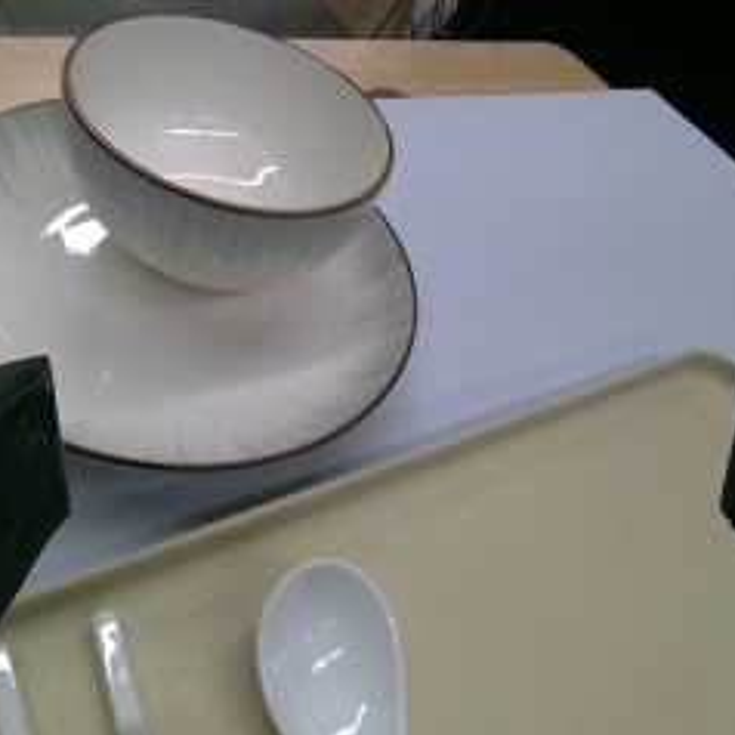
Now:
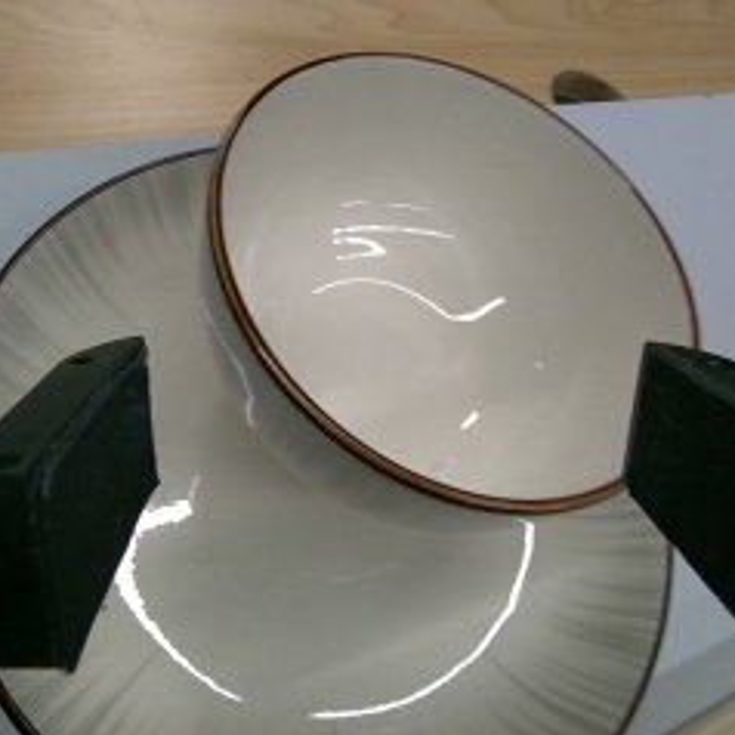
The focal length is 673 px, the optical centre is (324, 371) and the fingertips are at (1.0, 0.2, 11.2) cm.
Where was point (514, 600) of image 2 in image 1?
[315, 370]
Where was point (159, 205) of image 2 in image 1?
[45, 131]
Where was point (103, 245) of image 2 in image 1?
[4, 152]
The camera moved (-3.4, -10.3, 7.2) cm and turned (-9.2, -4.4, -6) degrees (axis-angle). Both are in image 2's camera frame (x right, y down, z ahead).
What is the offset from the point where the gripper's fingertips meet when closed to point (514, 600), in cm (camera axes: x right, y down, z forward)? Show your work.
Match in image 1: (315, 370)
Lens distortion: small
Corrected for the turn = (315, 370) rotated by (9.2, 4.4, 6) degrees = (373, 263)
Parallax in y = 263 − 600 = -337 px
Pixels from centre = 263 − 371 = -108 px
Depth = (focal length × move down − pixels from centre × move ahead) ÷ parallax = (673 × (-10.3) − (-108) × 7.2) ÷ (-337) = (-6931.9 − (-777.6)) ÷ (-337) = -6154.3 ÷ (-337) = 18.3 cm
Right of the camera = (x − centre x) × depth ÷ focal length = (514 − 324) × 18.3 ÷ 673 = 5.2 cm
Down from the camera = (y − centre y) × depth ÷ focal length = (600 − 371) × 18.3 ÷ 673 = 6.2 cm
From the fingertips = (right, down, depth) − fingertips = (5.2, 6.2, 18.3) − (1.0, 0.2, 11.2) = (4.2, 6.0, 7.1) cm
If I closed now, would that point be between the fingertips? no
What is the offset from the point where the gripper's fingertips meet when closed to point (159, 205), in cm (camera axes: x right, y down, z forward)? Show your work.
Match in image 1: (45, 131)
Lens distortion: small
Corrected for the turn = (45, 131) rotated by (9.2, 4.4, 6) degrees = (118, -18)
Parallax in y = -18 − 205 = -223 px
Pixels from centre = -18 − 371 = -389 px
Depth = (focal length × move down − pixels from centre × move ahead) ÷ parallax = (673 × (-10.3) − (-389) × 7.2) ÷ (-223) = (-6931.9 − (-2800.8)) ÷ (-223) = -4131.1 ÷ (-223) = 18.5 cm
Right of the camera = (x − centre x) × depth ÷ focal length = (159 − 324) × 18.5 ÷ 673 = -4.5 cm
Down from the camera = (y − centre y) × depth ÷ focal length = (205 − 371) × 18.5 ÷ 673 = -4.6 cm
From the fingertips = (right, down, depth) − fingertips = (-4.5, -4.6, 18.5) − (1.0, 0.2, 11.2) = (-5.5, -4.8, 7.3) cm
If I closed now, would that point be between the fingertips? no
